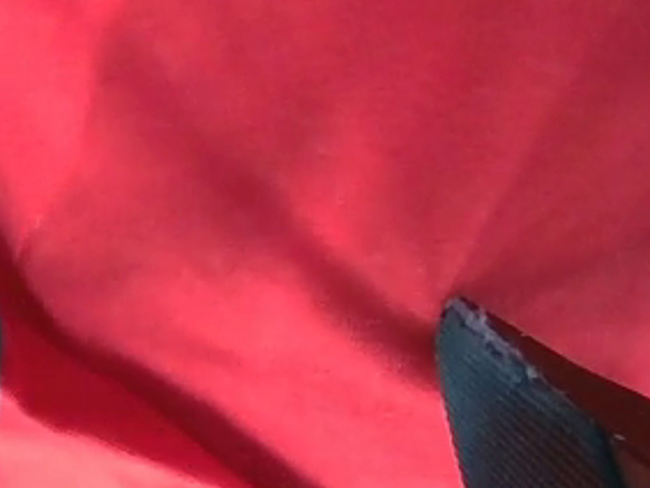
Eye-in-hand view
The red cloth at (261, 3) and the point at (418, 410) are 8.0 cm apart.
Going straight from the point at (565, 51) to the point at (535, 477) covers 5.4 cm.
The scene depth at the red cloth at (261, 3) is 12.0 cm.
